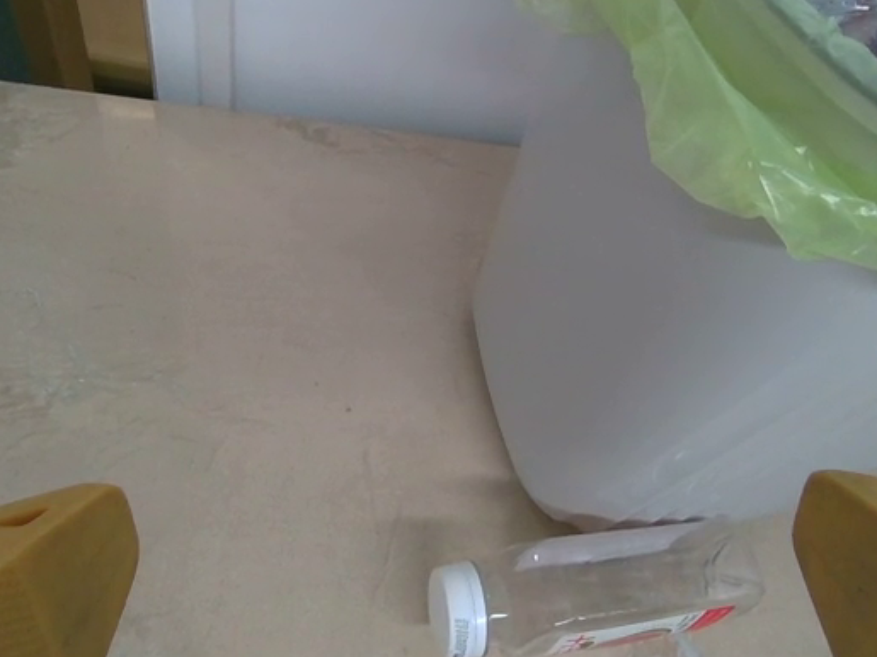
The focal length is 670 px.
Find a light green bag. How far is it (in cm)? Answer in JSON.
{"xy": [775, 119], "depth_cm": 16.1}
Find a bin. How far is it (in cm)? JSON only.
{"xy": [676, 366], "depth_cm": 23.6}
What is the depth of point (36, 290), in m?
0.395
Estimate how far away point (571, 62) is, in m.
0.285
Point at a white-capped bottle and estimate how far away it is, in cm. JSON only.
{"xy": [556, 596], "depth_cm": 30.0}
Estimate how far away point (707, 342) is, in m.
0.219
